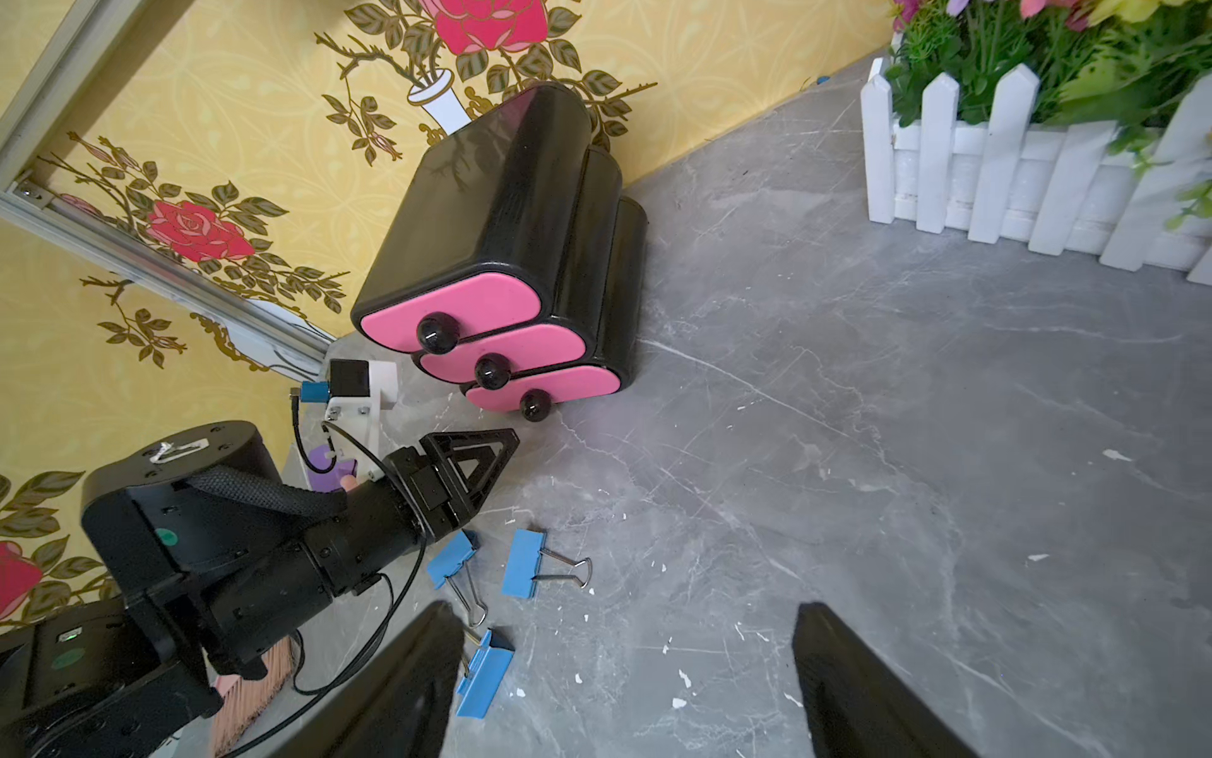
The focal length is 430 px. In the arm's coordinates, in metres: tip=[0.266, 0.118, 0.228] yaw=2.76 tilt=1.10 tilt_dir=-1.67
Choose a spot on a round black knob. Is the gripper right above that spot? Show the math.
Round black knob: pixel (439, 327)
Spot straight below the gripper: (796, 655)
Error right in the picture ≈ -0.194 m
Error up in the picture ≈ 0.196 m
Picture right, in the arm's axes = (cos(yaw), sin(yaw)) = (cos(2.76), sin(2.76)) = (-0.928, 0.372)
Picture up, in the arm's axes = (-sin(yaw), cos(yaw)) = (-0.372, -0.928)
Move = error right × picture right + error up × picture up = -0.194 × (-0.928, 0.372) + 0.196 × (-0.372, -0.928) = (0.107, -0.254) m
New position = tip + move = (0.266, 0.118) + (0.107, -0.254) = (0.373, -0.136) m
Length of the move = √(0.107² + (-0.254)²) = 0.276 m
Lined up (within 0.02 m)? 0.276 ≥ 0.02, so no
